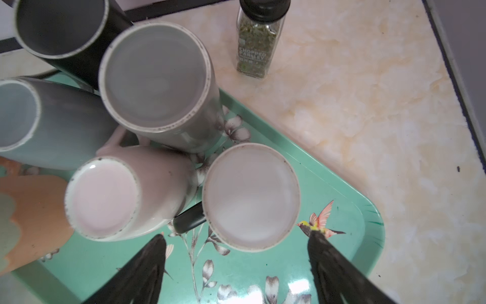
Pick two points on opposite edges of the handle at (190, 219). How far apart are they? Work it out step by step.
Physical size ≈ 1.6 cm
Opposite edges: (185, 211), (195, 227)
Apparent size = sqrt((195 - 185)^2 + (227 - 211)^2) = 19 px
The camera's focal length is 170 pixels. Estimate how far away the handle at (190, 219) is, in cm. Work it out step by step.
Depth = focal length * physical size / apparent size = 170 * 1.6 / 19 = 14.3 cm
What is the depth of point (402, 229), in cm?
21.4
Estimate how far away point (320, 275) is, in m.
0.08
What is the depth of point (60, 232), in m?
0.20
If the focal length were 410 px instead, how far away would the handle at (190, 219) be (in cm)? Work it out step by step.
Depth = focal length * physical size / apparent size = 410 * 1.6 / 19 = 34.5 cm
